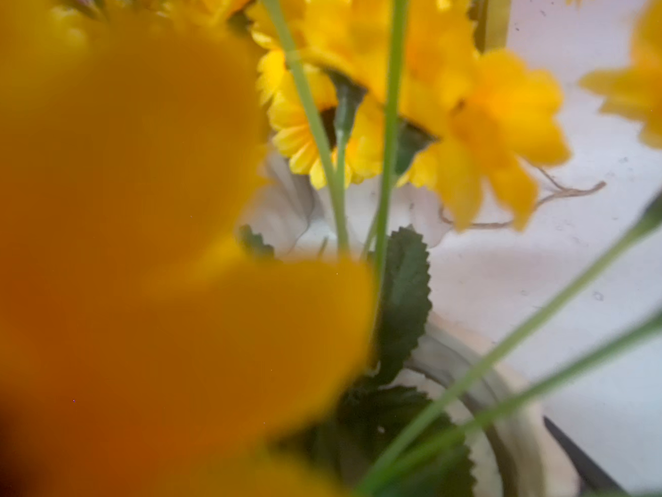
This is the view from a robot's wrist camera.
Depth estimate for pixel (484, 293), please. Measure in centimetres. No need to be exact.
18 centimetres
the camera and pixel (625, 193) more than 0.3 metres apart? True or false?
false
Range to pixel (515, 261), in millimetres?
185 millimetres
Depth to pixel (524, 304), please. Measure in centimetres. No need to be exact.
17 centimetres
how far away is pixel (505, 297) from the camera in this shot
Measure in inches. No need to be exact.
7 inches
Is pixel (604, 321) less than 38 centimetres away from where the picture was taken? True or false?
true
